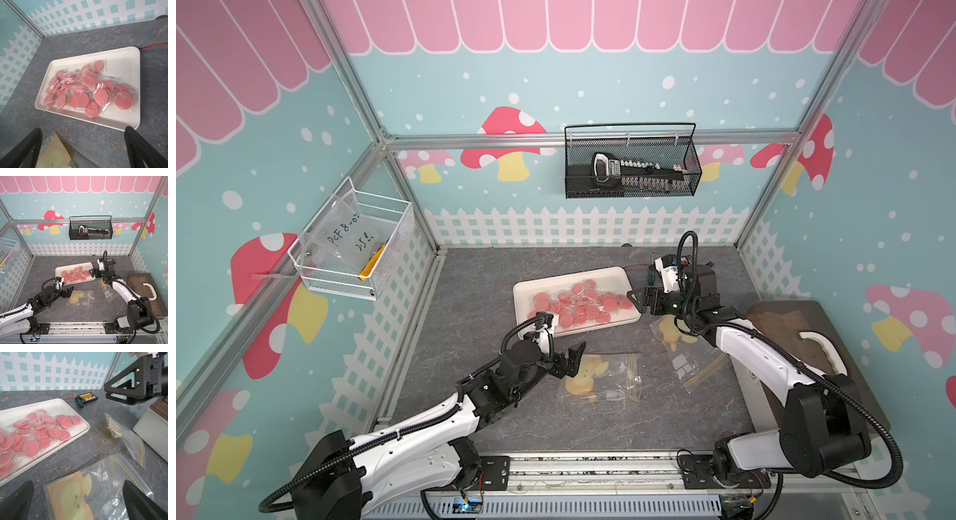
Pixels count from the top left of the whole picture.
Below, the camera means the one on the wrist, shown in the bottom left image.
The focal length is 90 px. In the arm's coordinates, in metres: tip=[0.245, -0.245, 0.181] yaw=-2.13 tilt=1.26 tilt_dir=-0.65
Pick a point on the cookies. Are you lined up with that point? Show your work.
Cookies: pixel (31, 448)
Spot straight below the gripper: (57, 512)
Gap right in the picture ~ -0.093 m
Gap up in the picture ~ 0.127 m
Picture right, in the arm's axes = (cos(yaw), sin(yaw)) = (cos(-2.13), sin(-2.13)) = (-0.531, -0.848)
Picture up, in the arm's axes = (-sin(yaw), cos(yaw)) = (0.848, -0.531)
Move = gap right * picture right + gap up * picture up = -0.093 * (-0.531, -0.848) + 0.127 * (0.848, -0.531) = (0.157, 0.011) m
Target = tip + move = (0.245, -0.245) + (0.157, 0.011) = (0.402, -0.234) m
Length of the move = sqrt(0.157**2 + 0.011**2) = 0.157 m
Lined up (within 0.02 m)? 0.157 >= 0.02, so no
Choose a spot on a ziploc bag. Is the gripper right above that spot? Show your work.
Ziploc bag: pixel (94, 490)
Spot straight below the gripper: (57, 512)
Gap right in the picture ~ 0.095 m
Gap up in the picture ~ 0.049 m
Picture right, in the arm's axes = (cos(yaw), sin(yaw)) = (cos(-2.13), sin(-2.13)) = (-0.531, -0.848)
Picture up, in the arm's axes = (-sin(yaw), cos(yaw)) = (0.848, -0.531)
Move = gap right * picture right + gap up * picture up = 0.095 * (-0.531, -0.848) + 0.049 * (0.848, -0.531) = (-0.009, -0.107) m
Target = tip + move = (0.245, -0.245) + (-0.009, -0.107) = (0.236, -0.352) m
Length of the move = sqrt((-0.009)**2 + (-0.107)**2) = 0.107 m
Lined up (within 0.02 m)? 0.107 >= 0.02, so no
